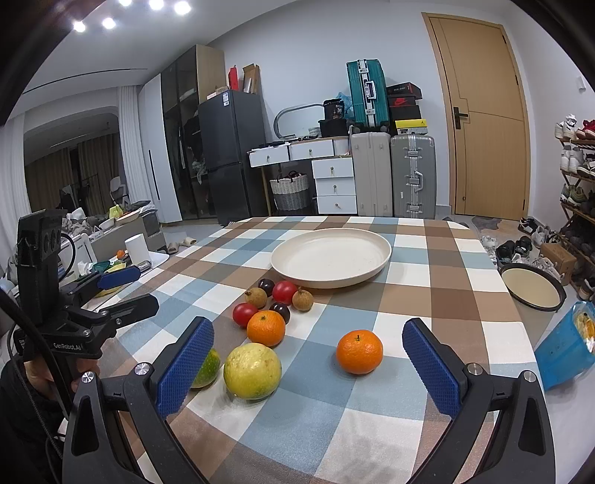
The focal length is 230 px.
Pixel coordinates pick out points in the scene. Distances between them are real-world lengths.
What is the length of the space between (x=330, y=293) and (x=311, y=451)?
0.770ft

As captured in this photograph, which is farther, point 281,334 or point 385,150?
point 385,150

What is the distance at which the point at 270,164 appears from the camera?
86.65 inches

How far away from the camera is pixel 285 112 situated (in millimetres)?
2246

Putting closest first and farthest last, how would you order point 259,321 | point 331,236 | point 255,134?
1. point 259,321
2. point 331,236
3. point 255,134

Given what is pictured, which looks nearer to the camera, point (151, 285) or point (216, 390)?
point (216, 390)

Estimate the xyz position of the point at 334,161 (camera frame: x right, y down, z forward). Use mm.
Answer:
(238, -882, 1972)

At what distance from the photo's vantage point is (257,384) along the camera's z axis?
17.1 cm

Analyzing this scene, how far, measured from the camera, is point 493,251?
111.5 centimetres

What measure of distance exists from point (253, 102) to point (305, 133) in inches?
29.81

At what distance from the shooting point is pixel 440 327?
0.781ft

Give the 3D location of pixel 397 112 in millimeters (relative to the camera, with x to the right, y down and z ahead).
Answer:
(820, -1322, 1670)

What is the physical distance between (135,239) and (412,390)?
1036 mm

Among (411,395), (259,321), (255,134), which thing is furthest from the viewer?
(255,134)

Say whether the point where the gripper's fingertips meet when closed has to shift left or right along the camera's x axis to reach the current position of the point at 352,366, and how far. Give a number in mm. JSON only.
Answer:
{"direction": "right", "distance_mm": 40}

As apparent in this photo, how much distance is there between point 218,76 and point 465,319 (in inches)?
134.26

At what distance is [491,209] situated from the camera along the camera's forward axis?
1910mm

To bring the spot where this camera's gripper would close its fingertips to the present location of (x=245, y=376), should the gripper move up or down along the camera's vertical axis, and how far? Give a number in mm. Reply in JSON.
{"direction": "down", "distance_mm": 65}

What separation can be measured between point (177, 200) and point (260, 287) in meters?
3.499

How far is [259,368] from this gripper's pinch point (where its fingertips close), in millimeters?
87

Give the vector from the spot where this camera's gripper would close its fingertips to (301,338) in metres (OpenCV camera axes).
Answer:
(-0.009, 0.062, 0.136)

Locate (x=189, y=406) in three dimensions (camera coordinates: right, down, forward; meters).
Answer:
(-0.126, 0.158, 0.178)

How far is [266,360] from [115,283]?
0.180 metres

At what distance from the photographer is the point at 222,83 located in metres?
2.208

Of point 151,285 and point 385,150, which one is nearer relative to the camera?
point 151,285

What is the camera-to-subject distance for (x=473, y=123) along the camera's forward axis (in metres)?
1.605

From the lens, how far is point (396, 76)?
1690mm
